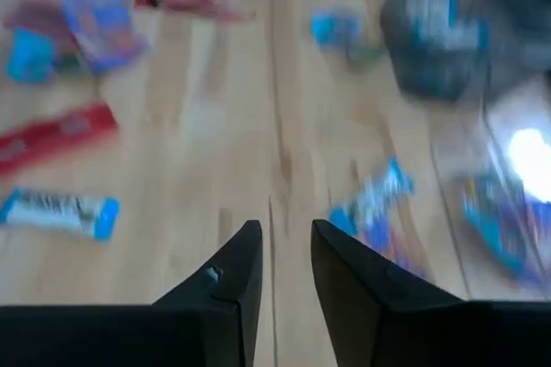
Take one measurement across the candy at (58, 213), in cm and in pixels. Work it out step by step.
True span: about 9.3 cm
Endpoints: (1, 207), (115, 220)
Span in pixels = sqrt((115 - 1)^2 + (220 - 207)^2) = 115 px
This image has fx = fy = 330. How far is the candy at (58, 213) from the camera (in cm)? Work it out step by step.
Distance from the camera = focal length * true span / span in pixels = 330 * 9.3 / 115 = 26.7 cm
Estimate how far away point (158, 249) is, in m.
0.269
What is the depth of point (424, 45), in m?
0.389
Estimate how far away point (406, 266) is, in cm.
27.9
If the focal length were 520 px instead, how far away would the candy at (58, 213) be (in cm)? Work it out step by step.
Distance from the camera = focal length * true span / span in pixels = 520 * 9.3 / 115 = 42.1 cm
